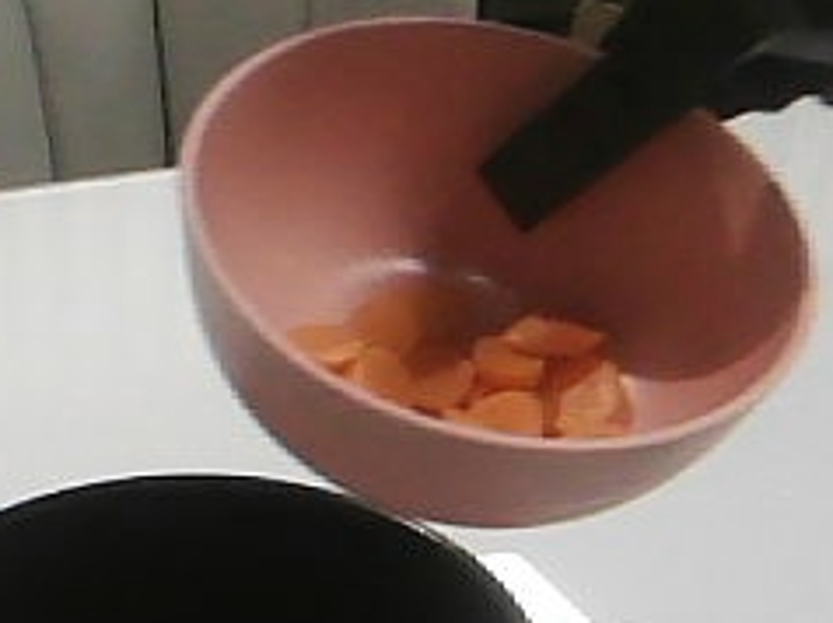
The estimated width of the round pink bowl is 126 millimetres.
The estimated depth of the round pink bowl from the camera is 399 millimetres.
